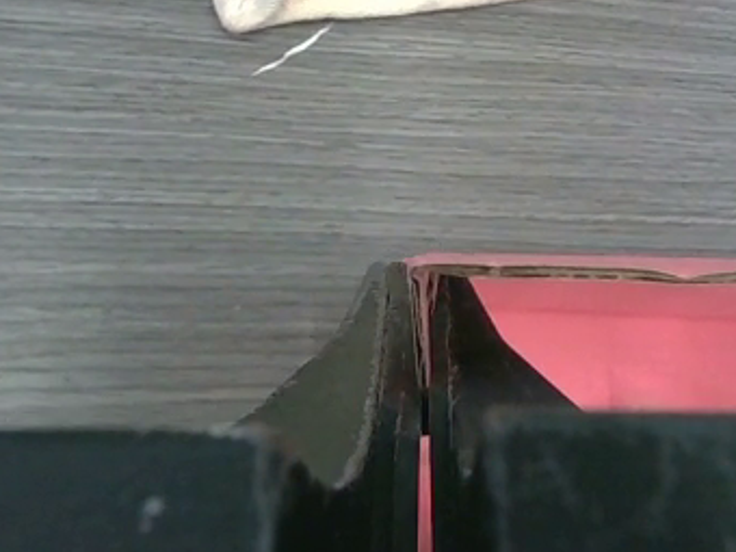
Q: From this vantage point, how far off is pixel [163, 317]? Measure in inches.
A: 8.1 inches
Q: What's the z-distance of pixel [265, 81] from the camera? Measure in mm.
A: 221 millimetres
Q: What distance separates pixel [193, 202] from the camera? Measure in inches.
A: 8.3 inches
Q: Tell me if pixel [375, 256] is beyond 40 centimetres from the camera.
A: No
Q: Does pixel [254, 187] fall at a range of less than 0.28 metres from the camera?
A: Yes
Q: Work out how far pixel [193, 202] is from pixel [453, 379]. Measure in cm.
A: 13.0 centimetres
